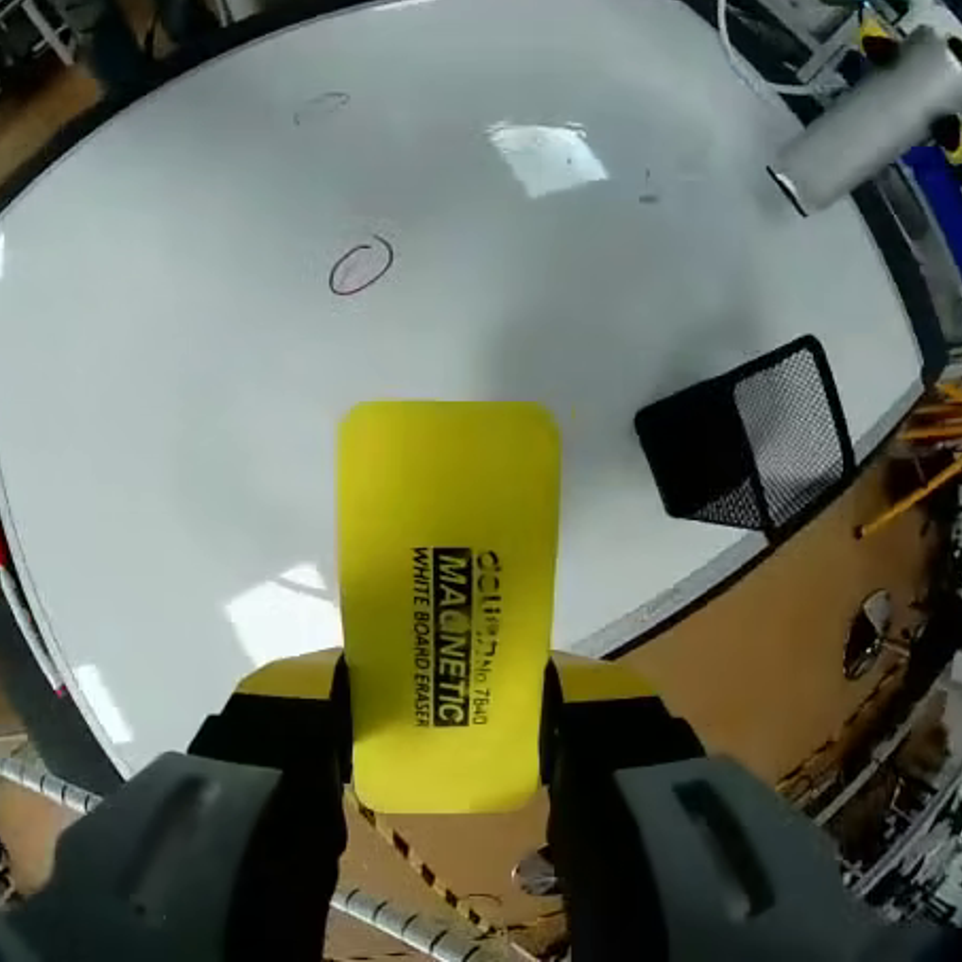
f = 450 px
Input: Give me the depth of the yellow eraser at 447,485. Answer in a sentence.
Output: Measured from the camera, the yellow eraser at 447,485 is 9.2 centimeters away.
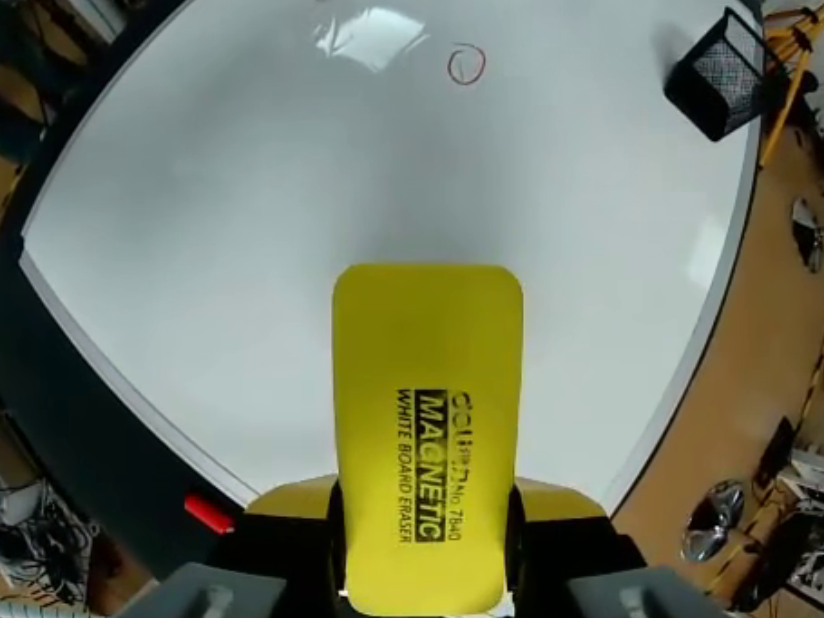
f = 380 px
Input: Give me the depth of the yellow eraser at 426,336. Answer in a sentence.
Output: Measured from the camera, the yellow eraser at 426,336 is 9.2 centimeters away.
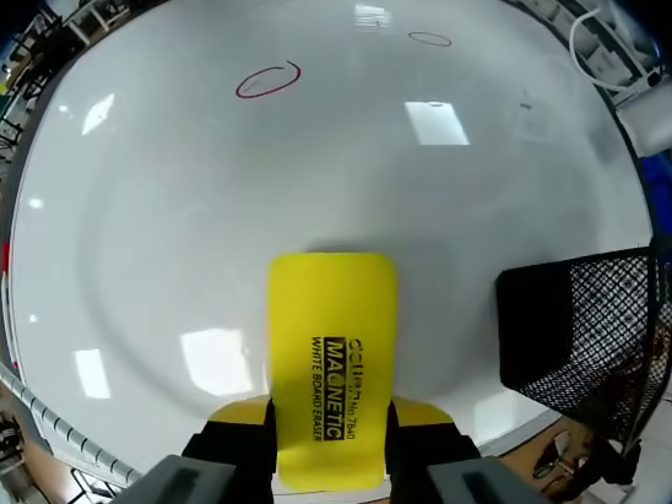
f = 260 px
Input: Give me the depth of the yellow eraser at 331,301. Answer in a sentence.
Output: Measured from the camera, the yellow eraser at 331,301 is 9.1 centimeters away.
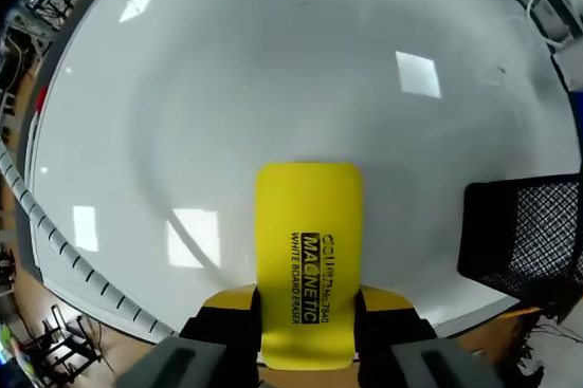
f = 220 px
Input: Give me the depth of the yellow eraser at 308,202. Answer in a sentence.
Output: Measured from the camera, the yellow eraser at 308,202 is 9.2 centimeters away.
